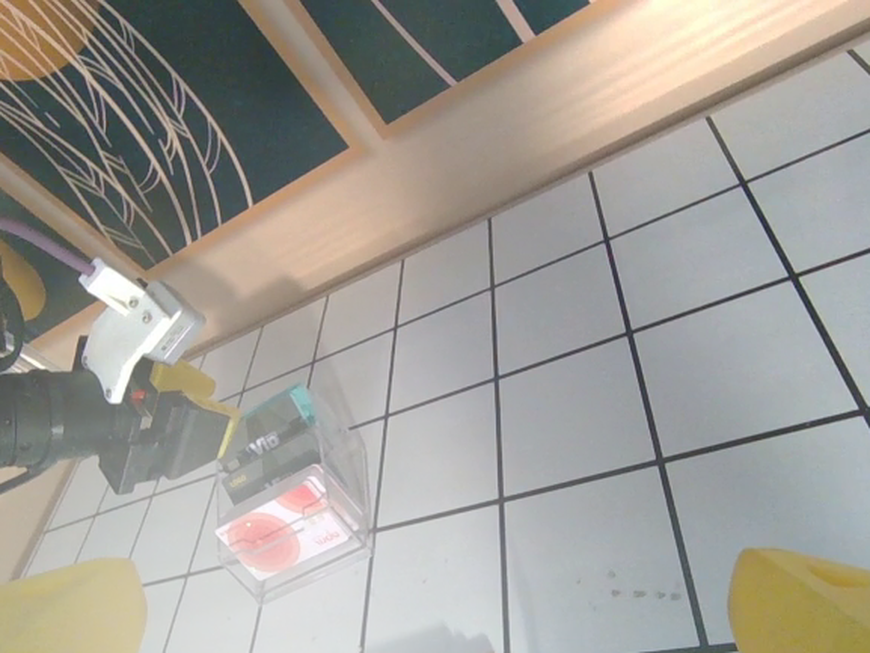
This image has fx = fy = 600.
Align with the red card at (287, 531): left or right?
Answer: left
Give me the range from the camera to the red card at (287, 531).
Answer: around 0.419 m
